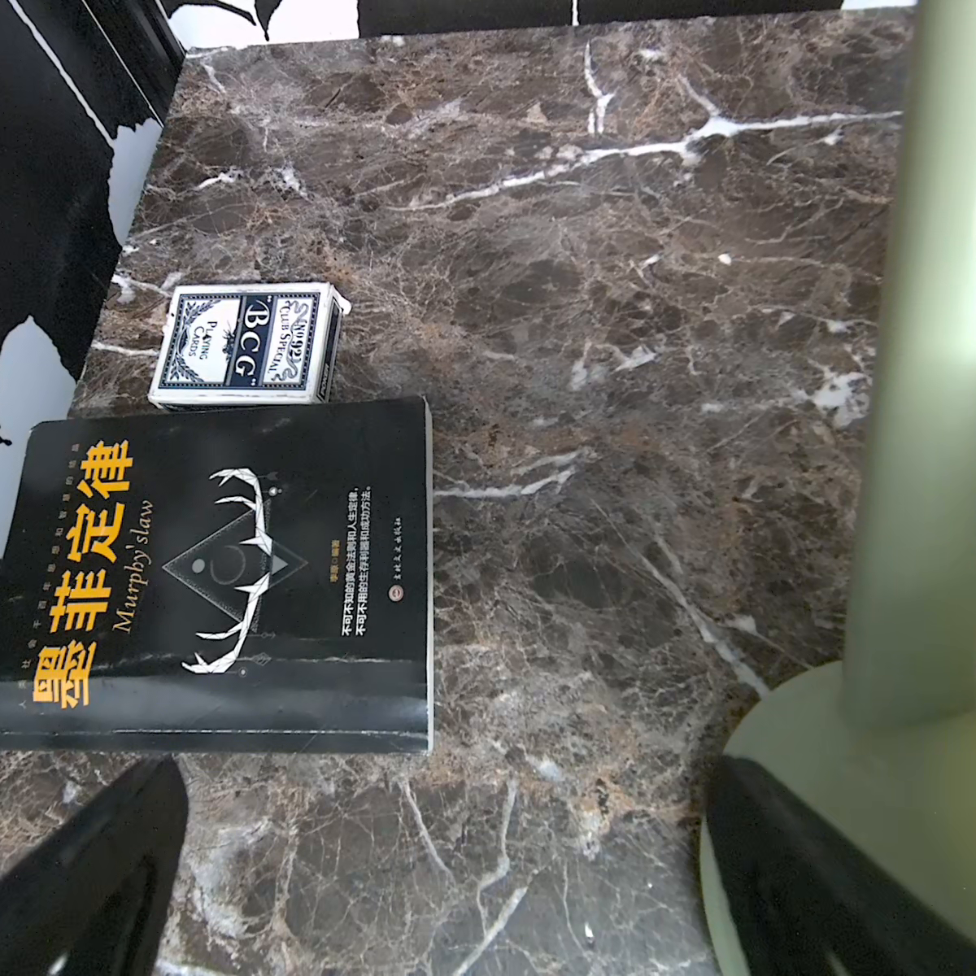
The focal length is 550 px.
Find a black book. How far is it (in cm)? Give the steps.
Pixel: (214, 598)
Edges: (198, 413), (200, 749)
Apparent size = sqrt((200 - 198)^2 + (749 - 413)^2) = 336 px
True size ≈ 14.7 cm
Distance from the camera = focal length * true size / apparent size = 550 * 14.7 / 336 = 24.1 cm
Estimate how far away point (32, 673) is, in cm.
24.5
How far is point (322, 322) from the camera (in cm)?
28.4
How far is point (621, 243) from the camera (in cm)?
29.7
